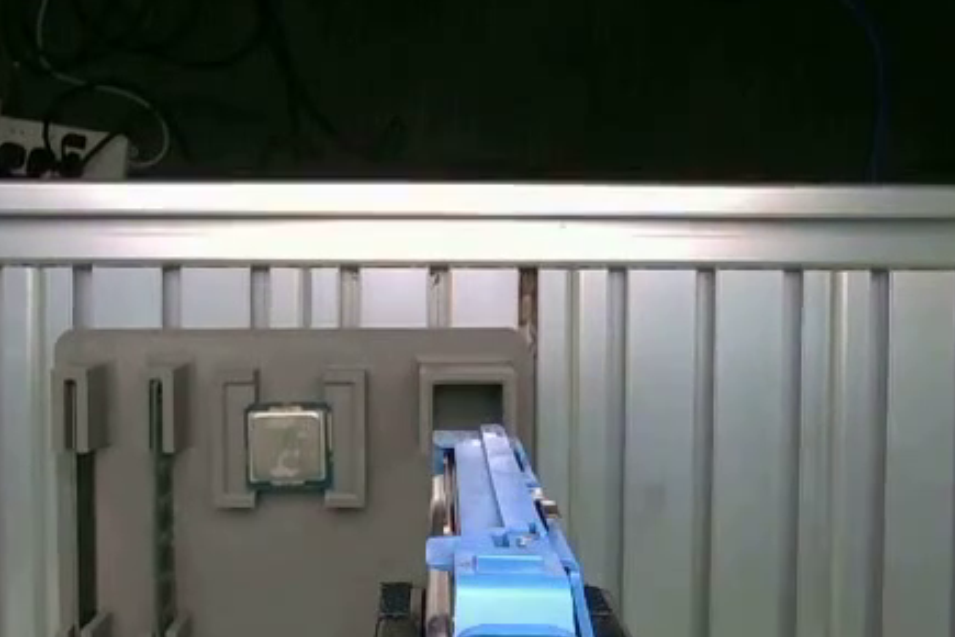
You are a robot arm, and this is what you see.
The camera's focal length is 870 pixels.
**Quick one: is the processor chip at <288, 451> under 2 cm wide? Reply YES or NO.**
NO

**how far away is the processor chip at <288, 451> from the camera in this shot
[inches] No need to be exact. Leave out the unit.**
14

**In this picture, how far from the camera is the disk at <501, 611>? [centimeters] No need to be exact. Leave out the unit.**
12

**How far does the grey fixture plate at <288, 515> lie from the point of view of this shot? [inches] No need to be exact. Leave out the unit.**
15

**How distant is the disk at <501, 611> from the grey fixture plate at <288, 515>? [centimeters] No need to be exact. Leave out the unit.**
27

